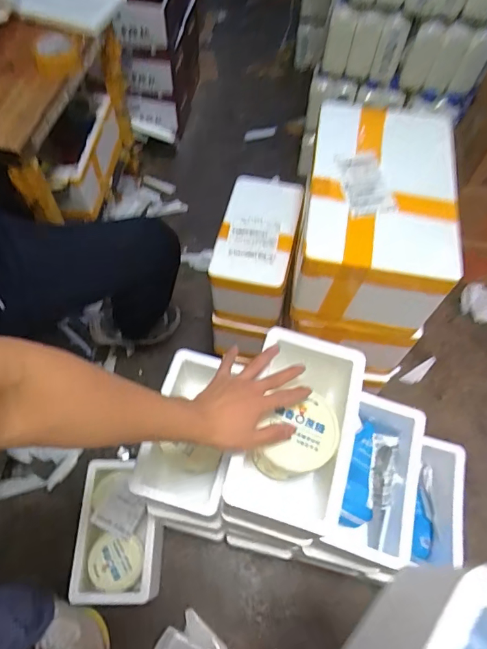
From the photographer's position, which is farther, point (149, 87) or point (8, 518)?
point (149, 87)

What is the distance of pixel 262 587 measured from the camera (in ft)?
3.52

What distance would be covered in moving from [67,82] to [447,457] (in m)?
1.20

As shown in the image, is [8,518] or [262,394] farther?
[8,518]

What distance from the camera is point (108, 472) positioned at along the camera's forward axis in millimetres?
1033

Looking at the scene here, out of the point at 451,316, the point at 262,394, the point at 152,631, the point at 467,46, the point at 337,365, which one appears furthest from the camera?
the point at 451,316

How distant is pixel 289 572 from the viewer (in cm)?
107.7

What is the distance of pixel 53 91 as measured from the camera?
3.284 feet

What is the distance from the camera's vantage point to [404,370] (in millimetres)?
1328

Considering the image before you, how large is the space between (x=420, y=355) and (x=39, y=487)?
111.4cm

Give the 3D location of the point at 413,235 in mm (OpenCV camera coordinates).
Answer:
(252, -133, 675)

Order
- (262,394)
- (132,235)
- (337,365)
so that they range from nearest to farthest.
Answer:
(262,394), (337,365), (132,235)

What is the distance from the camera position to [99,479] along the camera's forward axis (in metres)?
1.02

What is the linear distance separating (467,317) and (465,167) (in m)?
0.47

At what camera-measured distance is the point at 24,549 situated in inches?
42.30

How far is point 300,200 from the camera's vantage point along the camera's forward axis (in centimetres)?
91.9

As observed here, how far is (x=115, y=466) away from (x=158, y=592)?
1.037 feet

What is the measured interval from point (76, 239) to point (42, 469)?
0.65 meters

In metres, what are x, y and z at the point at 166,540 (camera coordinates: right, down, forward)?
(-0.191, 0.536, 1.127)

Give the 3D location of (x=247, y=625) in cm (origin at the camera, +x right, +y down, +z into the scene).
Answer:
(1.0, 68.8, 103.7)

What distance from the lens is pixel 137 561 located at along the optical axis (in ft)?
3.16

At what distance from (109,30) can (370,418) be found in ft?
3.87

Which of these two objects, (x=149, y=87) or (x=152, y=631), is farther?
(x=149, y=87)
